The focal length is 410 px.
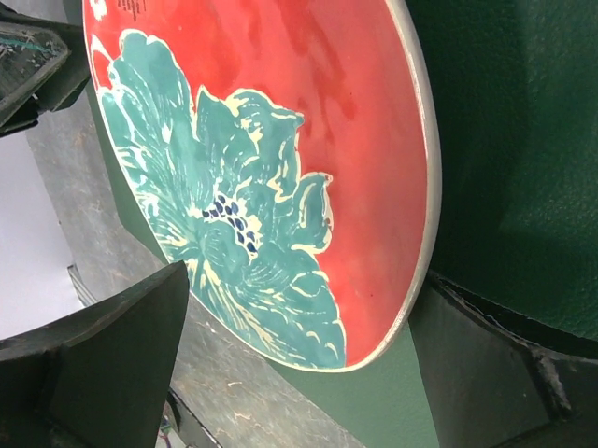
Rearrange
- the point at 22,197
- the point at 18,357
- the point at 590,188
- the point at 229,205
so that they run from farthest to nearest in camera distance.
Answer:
the point at 22,197, the point at 229,205, the point at 590,188, the point at 18,357

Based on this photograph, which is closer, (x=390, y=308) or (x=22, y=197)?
(x=390, y=308)

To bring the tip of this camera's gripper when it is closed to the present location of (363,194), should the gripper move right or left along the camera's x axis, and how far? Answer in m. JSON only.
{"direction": "right", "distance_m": 0.022}

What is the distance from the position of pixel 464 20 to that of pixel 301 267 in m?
0.106

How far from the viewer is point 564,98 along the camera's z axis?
0.096 m

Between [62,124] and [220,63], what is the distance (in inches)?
13.43

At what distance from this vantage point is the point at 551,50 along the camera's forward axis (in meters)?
0.094

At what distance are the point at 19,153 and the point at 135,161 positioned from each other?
1.805 feet

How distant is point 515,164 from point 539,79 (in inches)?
0.89

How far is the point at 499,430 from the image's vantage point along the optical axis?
0.079 metres

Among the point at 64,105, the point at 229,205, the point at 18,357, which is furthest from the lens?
the point at 64,105

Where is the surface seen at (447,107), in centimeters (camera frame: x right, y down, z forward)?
(4.3, -3.4, 11.7)

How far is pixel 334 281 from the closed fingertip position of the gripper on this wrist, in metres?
0.017

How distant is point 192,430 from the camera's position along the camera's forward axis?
0.527 meters

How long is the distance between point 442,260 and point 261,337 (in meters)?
0.104

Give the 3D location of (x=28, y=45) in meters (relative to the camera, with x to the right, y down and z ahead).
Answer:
(-0.147, -0.097, 0.218)

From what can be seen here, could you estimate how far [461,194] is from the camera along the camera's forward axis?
0.125 meters

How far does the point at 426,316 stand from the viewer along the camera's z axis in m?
0.123

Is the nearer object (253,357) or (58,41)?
(58,41)

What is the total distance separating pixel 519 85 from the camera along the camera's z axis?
10.1 cm

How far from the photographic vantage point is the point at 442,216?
0.436 ft

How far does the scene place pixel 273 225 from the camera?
0.179m

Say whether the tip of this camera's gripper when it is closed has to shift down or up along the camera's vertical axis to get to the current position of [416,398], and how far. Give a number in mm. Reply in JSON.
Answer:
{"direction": "down", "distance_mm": 61}

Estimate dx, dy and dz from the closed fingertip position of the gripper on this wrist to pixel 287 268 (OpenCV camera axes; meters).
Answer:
(-0.004, 0.002, 0.029)

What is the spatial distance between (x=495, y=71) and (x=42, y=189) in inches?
30.23

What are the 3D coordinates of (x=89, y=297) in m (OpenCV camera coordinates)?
(-0.387, 0.136, 0.742)

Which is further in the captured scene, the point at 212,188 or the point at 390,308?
the point at 212,188
